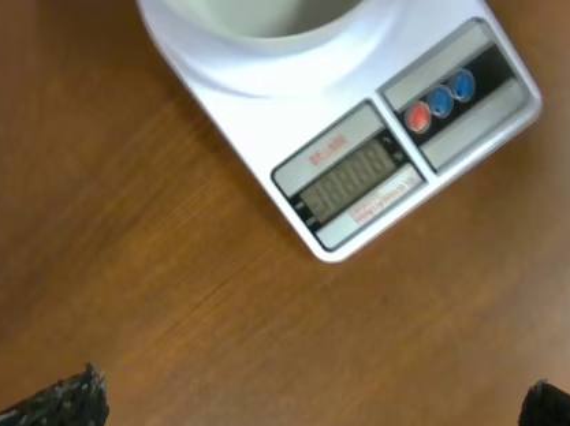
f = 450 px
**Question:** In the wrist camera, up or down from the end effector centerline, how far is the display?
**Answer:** 3 mm up

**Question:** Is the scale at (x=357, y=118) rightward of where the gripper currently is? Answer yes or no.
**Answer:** yes

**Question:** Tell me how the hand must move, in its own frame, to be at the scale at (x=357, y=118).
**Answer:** 20 mm right / 29 mm up / 175 mm forward

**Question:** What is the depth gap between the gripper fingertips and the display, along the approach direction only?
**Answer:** roughly 166 mm

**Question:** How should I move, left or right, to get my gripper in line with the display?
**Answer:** right

